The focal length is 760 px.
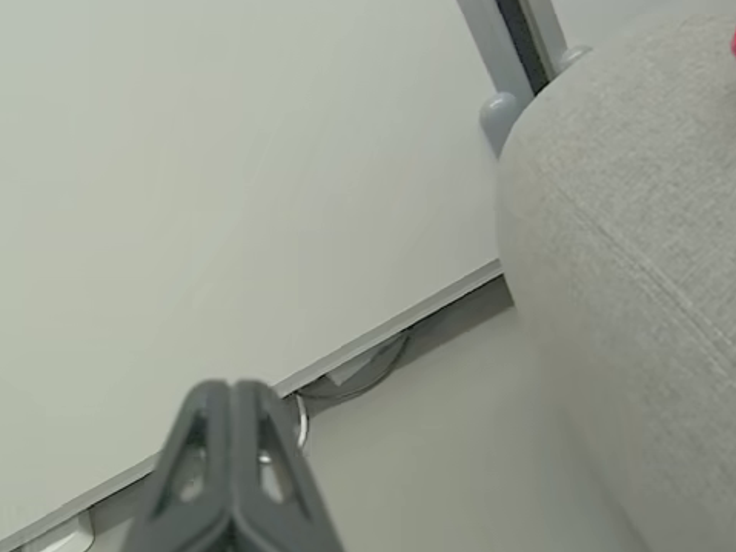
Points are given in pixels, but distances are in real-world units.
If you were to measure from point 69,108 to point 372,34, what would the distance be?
282mm

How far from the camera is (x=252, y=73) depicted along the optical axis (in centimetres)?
70.0

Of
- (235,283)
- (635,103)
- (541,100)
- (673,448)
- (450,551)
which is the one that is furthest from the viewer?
(235,283)

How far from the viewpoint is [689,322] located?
29.9 cm

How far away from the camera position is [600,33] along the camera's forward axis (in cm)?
76.9

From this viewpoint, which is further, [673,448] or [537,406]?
[537,406]

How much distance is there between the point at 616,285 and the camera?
348mm

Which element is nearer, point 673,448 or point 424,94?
point 673,448

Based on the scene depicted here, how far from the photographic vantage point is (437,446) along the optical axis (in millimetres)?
786

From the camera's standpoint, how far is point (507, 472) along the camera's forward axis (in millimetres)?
717

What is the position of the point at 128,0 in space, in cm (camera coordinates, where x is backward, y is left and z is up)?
(-64.7, 20.6, 23.6)

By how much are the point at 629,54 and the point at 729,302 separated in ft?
0.688

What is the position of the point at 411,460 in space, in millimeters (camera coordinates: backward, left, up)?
(-784, -43, -192)

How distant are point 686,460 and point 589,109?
21.0 centimetres

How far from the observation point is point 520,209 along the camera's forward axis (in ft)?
1.506

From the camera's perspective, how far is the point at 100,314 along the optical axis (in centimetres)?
76.4

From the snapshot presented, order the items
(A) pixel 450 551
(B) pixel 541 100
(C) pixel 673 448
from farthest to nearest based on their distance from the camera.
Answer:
(A) pixel 450 551
(B) pixel 541 100
(C) pixel 673 448

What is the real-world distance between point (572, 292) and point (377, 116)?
1.323 ft

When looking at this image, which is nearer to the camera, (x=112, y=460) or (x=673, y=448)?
(x=673, y=448)

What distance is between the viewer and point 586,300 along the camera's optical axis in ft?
1.218

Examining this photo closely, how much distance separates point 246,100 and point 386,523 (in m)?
0.427

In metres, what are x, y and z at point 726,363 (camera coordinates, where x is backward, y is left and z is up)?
(-0.277, -0.121, -0.031)

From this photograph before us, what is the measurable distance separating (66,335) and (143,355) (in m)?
0.086
